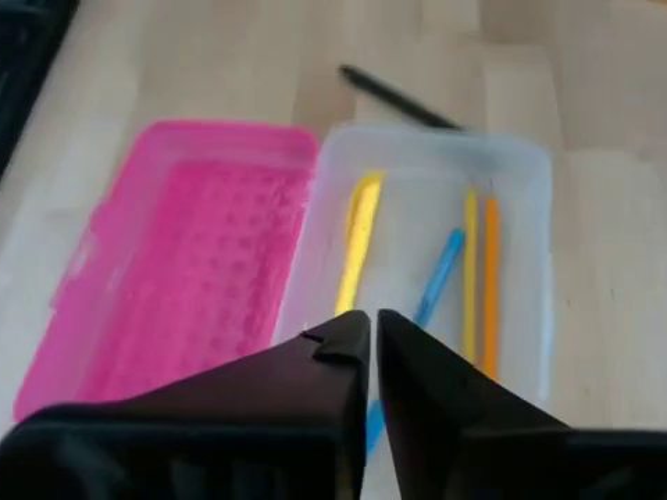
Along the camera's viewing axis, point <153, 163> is 32.1 cm out.
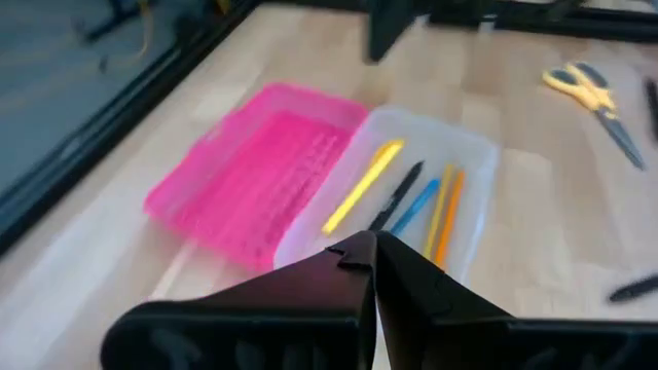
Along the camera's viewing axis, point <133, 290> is 26.9 cm out.
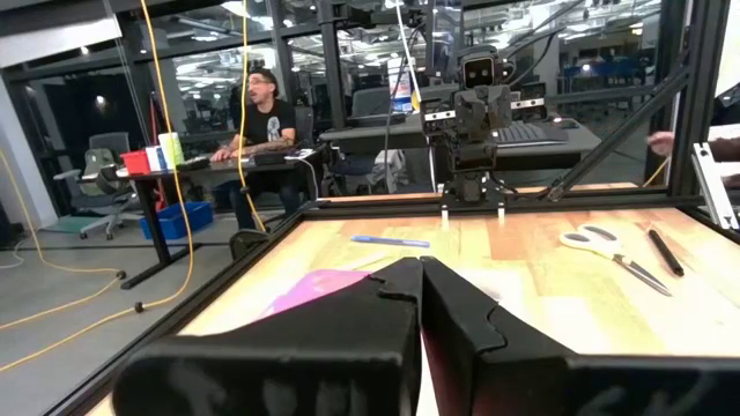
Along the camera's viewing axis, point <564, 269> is 49.7 cm out.
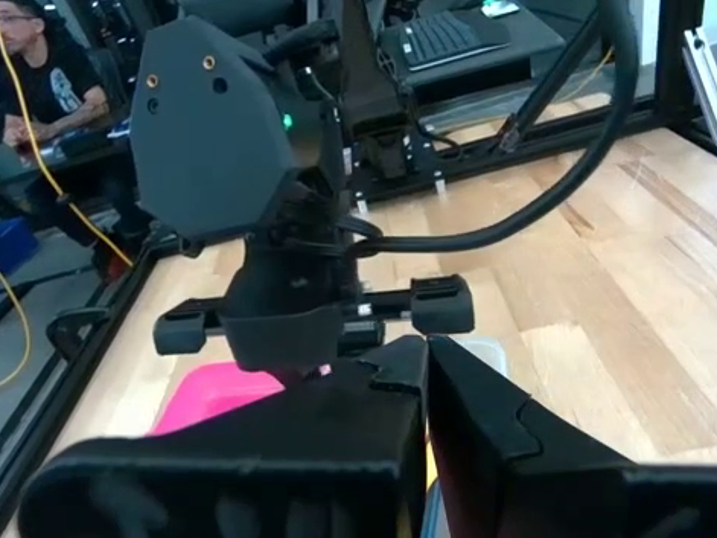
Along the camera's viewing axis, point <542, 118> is 71.1 cm out.
